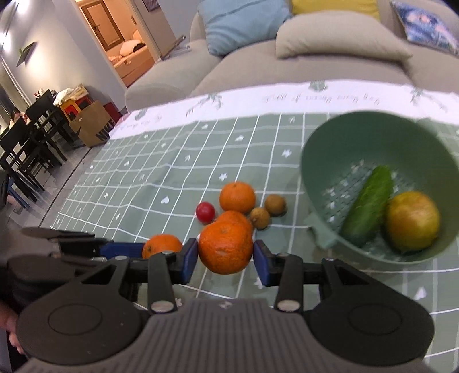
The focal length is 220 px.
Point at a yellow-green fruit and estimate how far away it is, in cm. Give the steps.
Position in the image: (260, 218)
Edges: (252, 210), (267, 225)
Size in the image = sqrt((267 - 252)^2 + (225 - 210)^2) = 21 px
Real size ≈ 2.6 cm
Depth = focal length * real size / size in the image = 220 * 2.6 / 21 = 27.2 cm
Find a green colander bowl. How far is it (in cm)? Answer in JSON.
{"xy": [341, 153], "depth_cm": 24.9}
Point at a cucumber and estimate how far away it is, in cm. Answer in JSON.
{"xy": [364, 219], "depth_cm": 16.3}
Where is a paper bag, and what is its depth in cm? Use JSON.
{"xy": [93, 124], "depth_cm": 158.8}
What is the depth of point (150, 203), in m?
0.36
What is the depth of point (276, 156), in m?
0.33
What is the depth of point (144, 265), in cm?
8.7
